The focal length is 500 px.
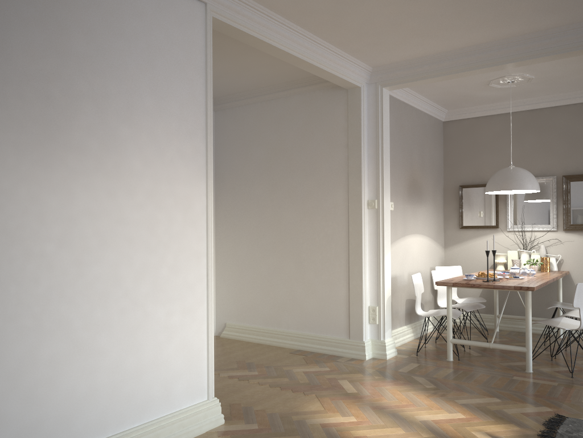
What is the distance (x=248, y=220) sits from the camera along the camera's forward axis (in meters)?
5.72

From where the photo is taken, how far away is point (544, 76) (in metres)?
5.15

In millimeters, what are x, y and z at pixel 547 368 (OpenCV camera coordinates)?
(2273, 1249, 4475)

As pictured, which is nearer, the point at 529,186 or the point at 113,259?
the point at 113,259

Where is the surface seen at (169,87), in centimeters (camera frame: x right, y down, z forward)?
(-72, -82, 296)

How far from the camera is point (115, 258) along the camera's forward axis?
2.65 meters

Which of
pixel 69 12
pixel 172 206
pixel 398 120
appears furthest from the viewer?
pixel 398 120

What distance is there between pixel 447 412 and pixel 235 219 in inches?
128

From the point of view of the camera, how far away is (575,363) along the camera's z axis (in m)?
4.64

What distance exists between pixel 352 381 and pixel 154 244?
2138mm

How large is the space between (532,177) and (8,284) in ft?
15.5

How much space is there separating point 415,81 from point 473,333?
122 inches

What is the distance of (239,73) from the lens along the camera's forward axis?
4.97 m

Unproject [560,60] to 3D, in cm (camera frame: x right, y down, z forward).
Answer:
(249, -154, 467)

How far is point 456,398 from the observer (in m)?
3.67

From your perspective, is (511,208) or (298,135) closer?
(298,135)

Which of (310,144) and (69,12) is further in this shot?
(310,144)

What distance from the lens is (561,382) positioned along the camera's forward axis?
13.2 feet

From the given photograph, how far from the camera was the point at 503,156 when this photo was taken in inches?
246

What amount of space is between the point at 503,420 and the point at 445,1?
110 inches

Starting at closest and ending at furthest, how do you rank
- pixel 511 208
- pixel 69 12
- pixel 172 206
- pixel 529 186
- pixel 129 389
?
pixel 69 12
pixel 129 389
pixel 172 206
pixel 529 186
pixel 511 208

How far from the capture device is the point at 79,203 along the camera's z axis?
98.1 inches

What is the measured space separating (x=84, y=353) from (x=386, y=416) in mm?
1954
